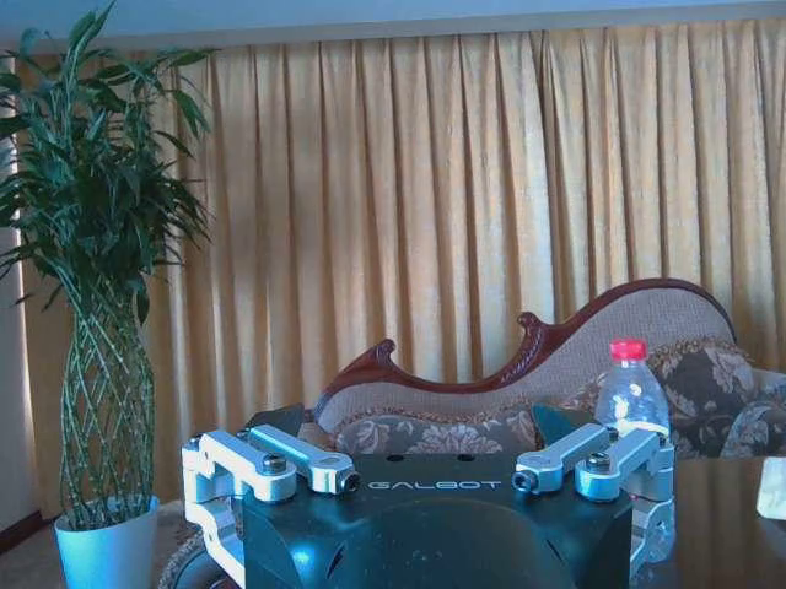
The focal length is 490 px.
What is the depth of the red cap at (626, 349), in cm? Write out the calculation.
Real size ≈ 3.5 cm
Edge pixels: (610, 349), (646, 349)
Apparent size = 646 - 610 = 36 px
Distance from the camera = focal length * real size / apparent size = 490 * 3.5 / 36 = 47.6 cm
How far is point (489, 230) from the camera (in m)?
2.386
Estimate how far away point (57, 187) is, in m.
1.575
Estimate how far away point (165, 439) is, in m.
2.392
